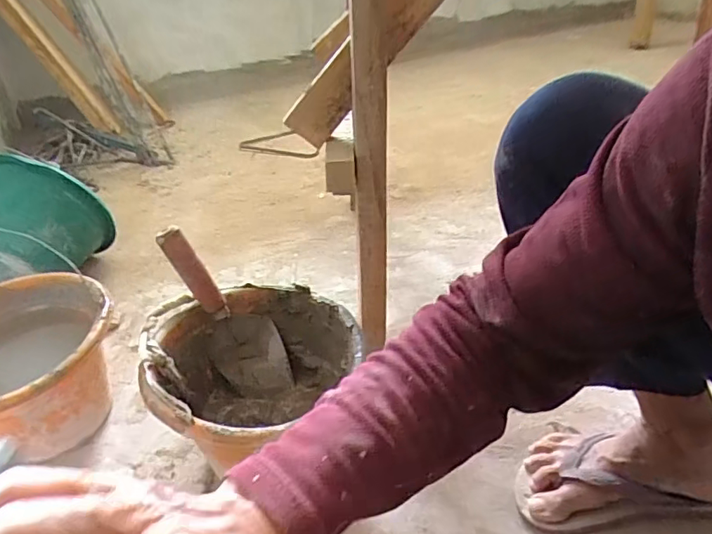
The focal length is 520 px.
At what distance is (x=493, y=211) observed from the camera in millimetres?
1201

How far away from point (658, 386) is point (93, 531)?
1.756 ft

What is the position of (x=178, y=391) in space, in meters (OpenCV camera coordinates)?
(-0.207, 0.144, 0.594)

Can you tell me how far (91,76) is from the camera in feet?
4.273

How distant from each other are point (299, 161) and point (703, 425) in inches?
43.73

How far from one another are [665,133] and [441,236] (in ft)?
2.824

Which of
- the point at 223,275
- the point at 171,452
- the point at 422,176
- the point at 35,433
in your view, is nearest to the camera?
the point at 35,433

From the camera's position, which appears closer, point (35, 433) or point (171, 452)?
point (35, 433)

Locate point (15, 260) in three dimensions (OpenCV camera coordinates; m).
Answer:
(-0.555, -0.011, 0.815)

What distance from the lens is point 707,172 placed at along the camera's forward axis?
224 millimetres

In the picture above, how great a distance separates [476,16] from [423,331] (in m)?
2.377

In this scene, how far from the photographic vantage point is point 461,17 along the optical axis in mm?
2280

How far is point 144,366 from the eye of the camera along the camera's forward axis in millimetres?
560

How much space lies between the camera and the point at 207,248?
1083mm

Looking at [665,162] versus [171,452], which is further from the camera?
[171,452]

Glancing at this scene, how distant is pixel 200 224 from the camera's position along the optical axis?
116.0 centimetres

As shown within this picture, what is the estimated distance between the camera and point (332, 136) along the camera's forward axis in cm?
68.7

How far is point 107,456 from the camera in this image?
0.672m

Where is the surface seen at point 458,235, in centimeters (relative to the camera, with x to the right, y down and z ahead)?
(21.3, -6.6, 111.3)

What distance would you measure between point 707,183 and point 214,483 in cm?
60.0

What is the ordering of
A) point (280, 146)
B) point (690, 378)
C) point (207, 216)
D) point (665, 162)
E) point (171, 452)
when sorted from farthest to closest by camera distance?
point (280, 146) > point (207, 216) > point (171, 452) > point (690, 378) > point (665, 162)

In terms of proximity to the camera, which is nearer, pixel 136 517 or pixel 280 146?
pixel 136 517

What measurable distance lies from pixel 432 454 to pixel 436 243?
78.7cm
